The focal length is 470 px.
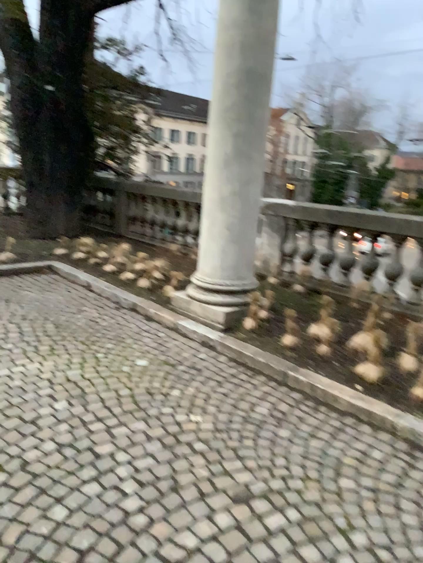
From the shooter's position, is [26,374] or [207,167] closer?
[26,374]

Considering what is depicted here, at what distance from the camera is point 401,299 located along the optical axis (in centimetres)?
452

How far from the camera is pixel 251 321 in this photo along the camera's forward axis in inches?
157

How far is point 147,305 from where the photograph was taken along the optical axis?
4355mm

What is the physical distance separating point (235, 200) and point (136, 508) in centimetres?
262

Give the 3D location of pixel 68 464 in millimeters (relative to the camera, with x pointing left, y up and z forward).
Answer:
(698, -927, 2283)

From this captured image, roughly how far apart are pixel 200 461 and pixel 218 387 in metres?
0.86

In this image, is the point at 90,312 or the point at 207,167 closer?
the point at 207,167

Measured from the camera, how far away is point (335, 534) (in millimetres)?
1954

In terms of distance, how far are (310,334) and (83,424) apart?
1.89 meters

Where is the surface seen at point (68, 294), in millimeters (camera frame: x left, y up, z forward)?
(1433, -196, 4688)

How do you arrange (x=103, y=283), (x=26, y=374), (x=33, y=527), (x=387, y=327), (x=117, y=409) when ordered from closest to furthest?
(x=33, y=527), (x=117, y=409), (x=26, y=374), (x=387, y=327), (x=103, y=283)

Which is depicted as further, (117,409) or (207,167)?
(207,167)

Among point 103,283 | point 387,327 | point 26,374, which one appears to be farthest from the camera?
point 103,283

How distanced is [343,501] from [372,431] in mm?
744

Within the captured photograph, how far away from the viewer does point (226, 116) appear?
387 centimetres

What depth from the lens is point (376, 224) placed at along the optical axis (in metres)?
4.63

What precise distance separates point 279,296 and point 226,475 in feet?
8.14

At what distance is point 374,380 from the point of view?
328 centimetres

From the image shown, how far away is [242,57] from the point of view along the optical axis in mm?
3787

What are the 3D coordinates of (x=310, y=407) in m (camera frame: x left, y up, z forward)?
(-0.66, -0.87, 3.07)

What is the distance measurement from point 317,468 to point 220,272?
6.86ft

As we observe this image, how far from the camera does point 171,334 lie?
4121mm
